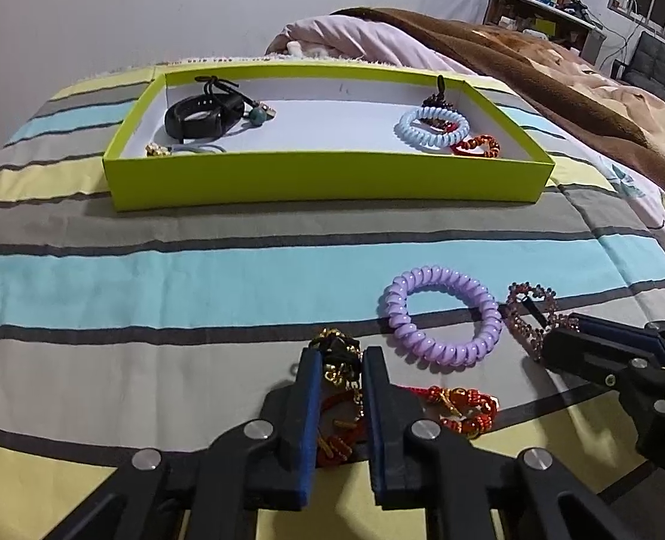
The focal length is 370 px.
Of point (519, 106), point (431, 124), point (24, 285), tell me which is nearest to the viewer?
point (24, 285)

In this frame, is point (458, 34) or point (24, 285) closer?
point (24, 285)

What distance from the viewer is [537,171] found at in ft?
0.68

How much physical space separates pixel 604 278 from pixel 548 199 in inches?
2.99

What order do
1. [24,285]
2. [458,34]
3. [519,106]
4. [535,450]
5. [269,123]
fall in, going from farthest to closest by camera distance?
1. [458,34]
2. [519,106]
3. [269,123]
4. [24,285]
5. [535,450]

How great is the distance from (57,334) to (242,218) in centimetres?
11.0

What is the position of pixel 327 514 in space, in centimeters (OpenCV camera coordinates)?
(-0.2, 7.9, 10.0)

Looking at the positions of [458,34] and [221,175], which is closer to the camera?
[221,175]

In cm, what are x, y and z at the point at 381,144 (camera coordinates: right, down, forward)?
(3.5, -9.0, 25.3)

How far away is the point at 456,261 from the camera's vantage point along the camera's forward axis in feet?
0.60

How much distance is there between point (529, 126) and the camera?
31.9cm

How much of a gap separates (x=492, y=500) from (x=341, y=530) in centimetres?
5.8

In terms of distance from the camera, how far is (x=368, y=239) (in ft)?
0.61

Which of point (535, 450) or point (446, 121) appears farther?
point (446, 121)

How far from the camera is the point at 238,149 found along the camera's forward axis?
0.750 feet

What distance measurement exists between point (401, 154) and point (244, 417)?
0.15m

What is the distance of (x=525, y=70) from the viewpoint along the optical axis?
1.817 feet

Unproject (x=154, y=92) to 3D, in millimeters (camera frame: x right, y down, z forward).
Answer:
(-138, -136, 237)

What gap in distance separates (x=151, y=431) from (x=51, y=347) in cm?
6.3

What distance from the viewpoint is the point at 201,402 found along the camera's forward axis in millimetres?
122

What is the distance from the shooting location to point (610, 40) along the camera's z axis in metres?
1.50

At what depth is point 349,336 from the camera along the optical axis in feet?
0.49

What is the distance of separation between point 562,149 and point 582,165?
0.03 meters
